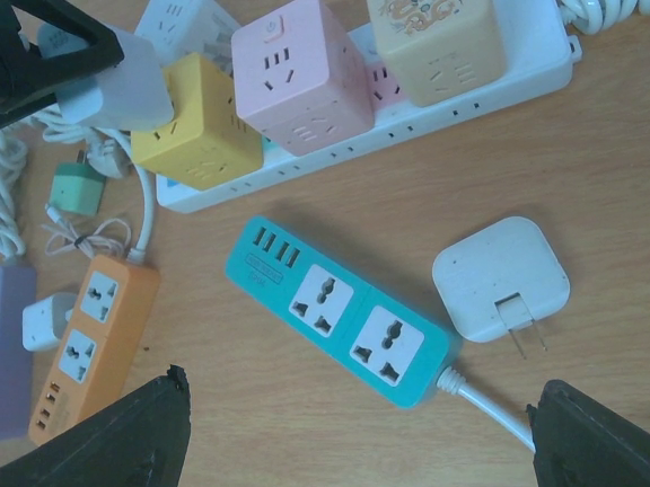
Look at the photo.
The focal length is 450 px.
Compared with the jaws, the plug at (301, 91) is off to the left.
Projected onto the approach axis, the distance from the fingertips to the yellow cube at (207, 148) comes to 0.19 m.
Relative to the end effector, the yellow cube at (207, 148) falls on the left.
The depth of the plug at (301, 91) is 0.23 m.
